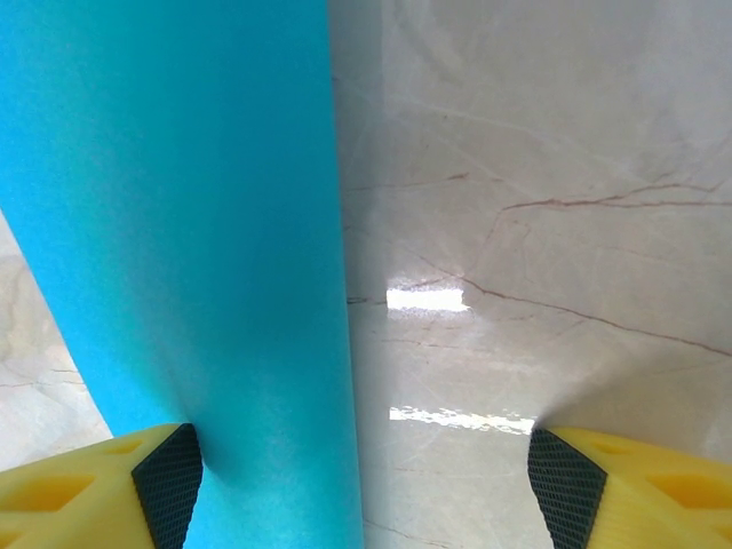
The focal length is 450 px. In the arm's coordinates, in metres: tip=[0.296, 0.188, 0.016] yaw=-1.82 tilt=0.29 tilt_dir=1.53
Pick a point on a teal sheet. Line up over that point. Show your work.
Teal sheet: pixel (168, 189)
Where the gripper would land: (377, 418)
Error right in the image ≈ -0.035 m
Error up in the image ≈ 0.052 m
Image right, in the arm's axes = (cos(yaw), sin(yaw)) = (cos(-1.82), sin(-1.82)) = (-0.247, -0.969)
Image up, in the arm's axes = (-sin(yaw), cos(yaw)) = (0.969, -0.247)
Move = error right × image right + error up × image up = -0.035 × (-0.247, -0.969) + 0.052 × (0.969, -0.247) = (0.059, 0.021) m
Goal = tip + move = (0.296, 0.188) + (0.059, 0.021) = (0.355, 0.209) m
Length of the move = √(0.059² + 0.021²) = 0.063 m
Lined up to begin with (within 0.02 m)? 0.063 ≥ 0.02, so no
